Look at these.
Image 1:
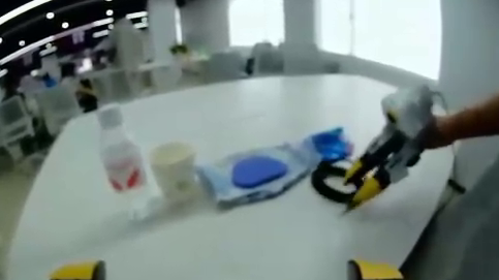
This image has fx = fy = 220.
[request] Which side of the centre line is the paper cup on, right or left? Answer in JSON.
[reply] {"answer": "left"}
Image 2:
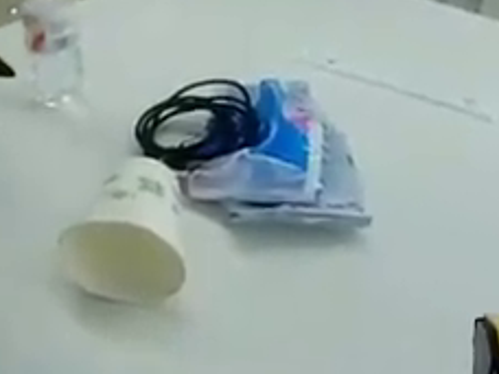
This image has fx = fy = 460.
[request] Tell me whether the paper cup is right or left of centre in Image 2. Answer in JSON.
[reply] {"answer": "left"}
